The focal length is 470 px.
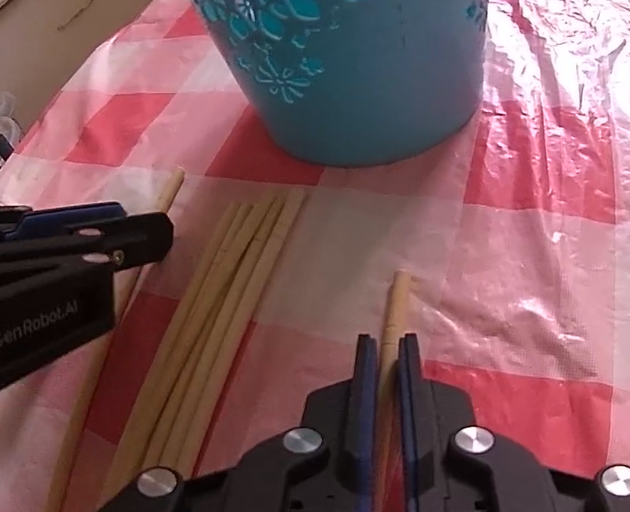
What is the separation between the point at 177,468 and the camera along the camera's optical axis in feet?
0.42

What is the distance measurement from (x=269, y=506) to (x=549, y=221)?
123 mm

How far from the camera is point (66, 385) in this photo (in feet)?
0.51

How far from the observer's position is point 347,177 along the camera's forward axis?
6.84 inches

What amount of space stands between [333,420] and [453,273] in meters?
0.07

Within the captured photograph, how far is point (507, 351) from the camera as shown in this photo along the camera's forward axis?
0.397 feet

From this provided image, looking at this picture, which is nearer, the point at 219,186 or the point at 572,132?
the point at 572,132

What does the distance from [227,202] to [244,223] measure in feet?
0.06

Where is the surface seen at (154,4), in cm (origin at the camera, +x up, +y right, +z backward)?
(20.3, -14.1, -33.1)

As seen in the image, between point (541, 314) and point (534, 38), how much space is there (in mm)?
148

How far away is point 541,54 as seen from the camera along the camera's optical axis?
18.4cm

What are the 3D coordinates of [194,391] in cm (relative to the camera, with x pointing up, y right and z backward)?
(-4.2, -3.9, -14.0)

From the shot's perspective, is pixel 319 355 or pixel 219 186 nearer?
pixel 319 355

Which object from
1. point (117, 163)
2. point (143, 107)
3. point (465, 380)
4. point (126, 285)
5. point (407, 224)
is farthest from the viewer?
point (143, 107)

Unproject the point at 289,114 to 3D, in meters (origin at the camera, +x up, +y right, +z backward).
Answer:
(0.050, -0.010, -0.160)

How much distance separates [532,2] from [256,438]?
0.25m

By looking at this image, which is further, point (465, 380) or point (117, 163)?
point (117, 163)

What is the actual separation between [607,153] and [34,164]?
30.4 cm

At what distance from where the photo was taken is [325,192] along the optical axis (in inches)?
6.79

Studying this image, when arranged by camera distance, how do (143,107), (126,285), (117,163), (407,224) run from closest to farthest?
1. (407,224)
2. (126,285)
3. (117,163)
4. (143,107)

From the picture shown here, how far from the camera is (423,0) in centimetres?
11.7

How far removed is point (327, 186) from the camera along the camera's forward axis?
17.3 cm

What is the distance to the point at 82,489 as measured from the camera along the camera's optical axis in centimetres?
13.1
